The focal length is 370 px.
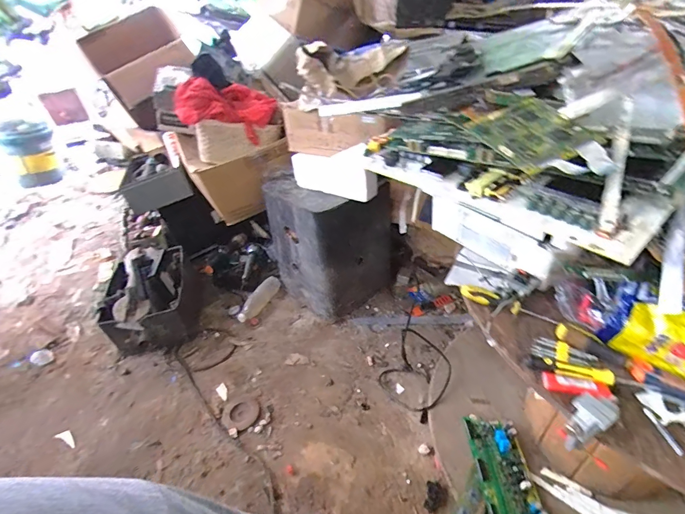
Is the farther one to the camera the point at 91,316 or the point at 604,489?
the point at 91,316

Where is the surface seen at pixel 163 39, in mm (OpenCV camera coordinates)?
(-641, -780, 1342)

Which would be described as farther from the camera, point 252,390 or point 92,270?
point 92,270

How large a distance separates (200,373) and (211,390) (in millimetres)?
81

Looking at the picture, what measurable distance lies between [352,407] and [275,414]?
202 millimetres

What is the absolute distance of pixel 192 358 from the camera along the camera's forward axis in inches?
44.78

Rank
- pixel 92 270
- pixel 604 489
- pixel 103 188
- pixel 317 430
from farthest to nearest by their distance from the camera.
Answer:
pixel 103 188 > pixel 92 270 > pixel 317 430 > pixel 604 489

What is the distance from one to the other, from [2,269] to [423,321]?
1.588 m

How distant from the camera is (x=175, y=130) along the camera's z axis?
1.326m

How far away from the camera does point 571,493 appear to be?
30.14 inches

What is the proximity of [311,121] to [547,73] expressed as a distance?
0.631 metres

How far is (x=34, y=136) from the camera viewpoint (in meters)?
1.850

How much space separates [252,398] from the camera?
3.351 feet

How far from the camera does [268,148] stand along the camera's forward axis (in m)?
1.158

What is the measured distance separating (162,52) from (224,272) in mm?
853

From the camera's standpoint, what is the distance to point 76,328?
3.983 ft

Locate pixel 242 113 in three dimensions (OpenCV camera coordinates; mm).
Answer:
(-302, -432, 1125)

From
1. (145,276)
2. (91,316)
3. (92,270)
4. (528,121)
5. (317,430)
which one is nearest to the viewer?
(528,121)

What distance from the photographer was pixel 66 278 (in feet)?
4.578

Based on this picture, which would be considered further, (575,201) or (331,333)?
(331,333)

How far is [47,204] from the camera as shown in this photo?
1.779m

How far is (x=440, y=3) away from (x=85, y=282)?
160.6 cm

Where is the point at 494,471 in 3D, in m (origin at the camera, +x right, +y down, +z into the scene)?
(0.322, 0.453, 0.790)
